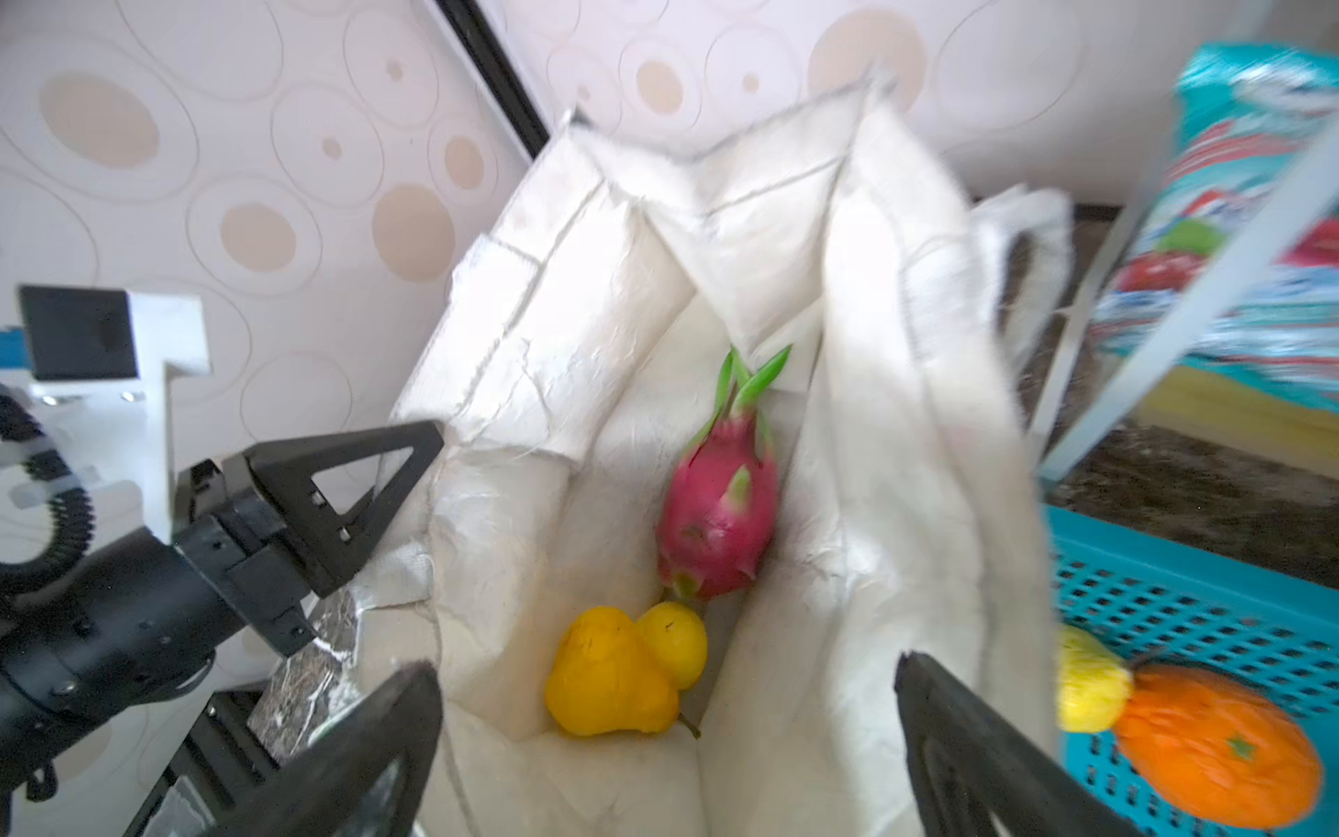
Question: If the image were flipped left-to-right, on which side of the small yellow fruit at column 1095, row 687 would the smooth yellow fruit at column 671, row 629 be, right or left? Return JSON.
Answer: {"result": "right"}

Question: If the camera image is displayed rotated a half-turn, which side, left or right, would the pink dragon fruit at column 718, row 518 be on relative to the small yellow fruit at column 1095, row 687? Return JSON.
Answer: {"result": "right"}

